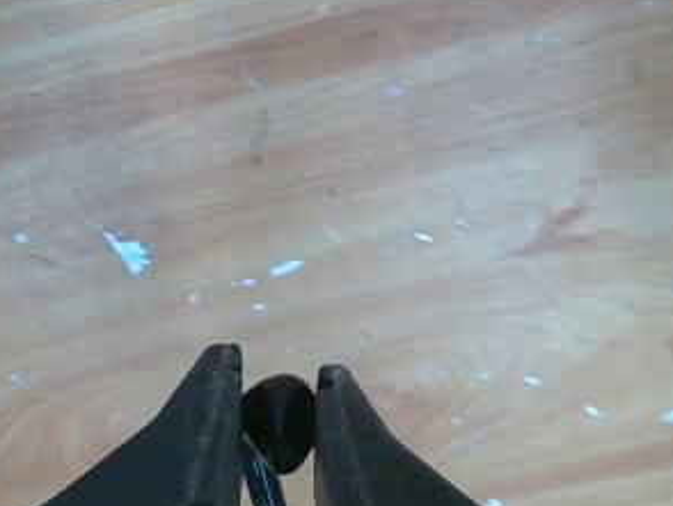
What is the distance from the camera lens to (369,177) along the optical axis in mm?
239

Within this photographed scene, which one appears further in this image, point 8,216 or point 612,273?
point 612,273

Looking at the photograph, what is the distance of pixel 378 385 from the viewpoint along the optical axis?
0.839 ft

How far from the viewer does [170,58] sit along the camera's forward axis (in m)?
0.22

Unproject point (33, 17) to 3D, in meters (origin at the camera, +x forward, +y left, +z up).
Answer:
(0.216, 0.075, 0.058)

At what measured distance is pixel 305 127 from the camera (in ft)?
0.76

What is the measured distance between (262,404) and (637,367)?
0.15m

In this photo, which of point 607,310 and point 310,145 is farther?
point 607,310

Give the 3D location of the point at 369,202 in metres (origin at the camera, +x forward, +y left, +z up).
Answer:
(0.240, -0.009, 0.013)

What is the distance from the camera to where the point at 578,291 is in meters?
0.26

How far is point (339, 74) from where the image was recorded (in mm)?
230

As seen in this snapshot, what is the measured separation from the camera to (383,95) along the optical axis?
233mm

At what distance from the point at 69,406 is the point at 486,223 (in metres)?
0.13

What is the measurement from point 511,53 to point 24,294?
14.3 centimetres

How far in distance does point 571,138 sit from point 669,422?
9.3 cm

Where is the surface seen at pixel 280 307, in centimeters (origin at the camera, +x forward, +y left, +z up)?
(24.5, 1.6, -1.5)

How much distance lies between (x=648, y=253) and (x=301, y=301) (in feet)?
0.32

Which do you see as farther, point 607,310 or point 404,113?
point 607,310

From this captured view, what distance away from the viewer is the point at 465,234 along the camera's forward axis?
246 millimetres

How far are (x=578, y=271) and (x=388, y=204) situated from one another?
0.06 m

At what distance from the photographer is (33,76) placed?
220 mm
